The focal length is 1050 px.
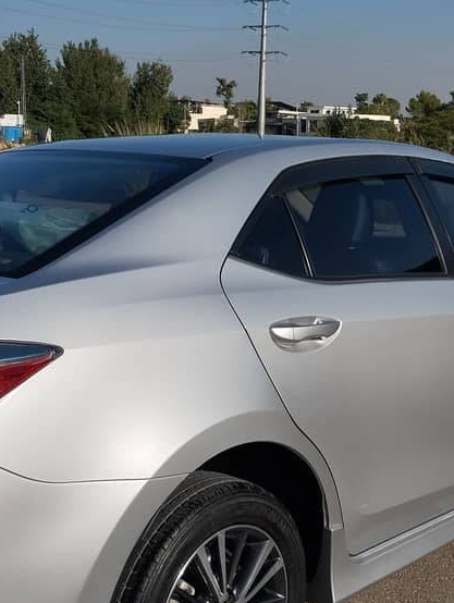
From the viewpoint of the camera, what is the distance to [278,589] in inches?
113

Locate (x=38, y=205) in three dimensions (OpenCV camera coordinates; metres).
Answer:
(-0.55, -0.28, 3.11)

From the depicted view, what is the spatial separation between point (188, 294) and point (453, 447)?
3.90 feet

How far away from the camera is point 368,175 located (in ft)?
11.5

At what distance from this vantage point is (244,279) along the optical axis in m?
2.84

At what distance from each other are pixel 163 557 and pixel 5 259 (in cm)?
84

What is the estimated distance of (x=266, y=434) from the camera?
2712 mm

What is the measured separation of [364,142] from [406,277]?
57 cm

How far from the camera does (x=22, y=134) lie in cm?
7004

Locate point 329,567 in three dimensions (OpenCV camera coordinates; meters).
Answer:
(0.29, 0.74, 3.01)

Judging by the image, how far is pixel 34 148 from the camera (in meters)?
3.79

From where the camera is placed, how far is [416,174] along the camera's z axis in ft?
11.9

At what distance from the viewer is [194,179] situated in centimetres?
301

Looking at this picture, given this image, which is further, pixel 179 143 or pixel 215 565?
pixel 179 143

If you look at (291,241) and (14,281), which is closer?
(14,281)

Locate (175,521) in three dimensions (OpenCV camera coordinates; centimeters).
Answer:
(-12, 51, 254)

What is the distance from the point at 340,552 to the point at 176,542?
68 cm

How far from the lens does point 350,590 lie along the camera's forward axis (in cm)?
307

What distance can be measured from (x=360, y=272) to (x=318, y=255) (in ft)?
0.58

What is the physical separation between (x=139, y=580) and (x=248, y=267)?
863mm
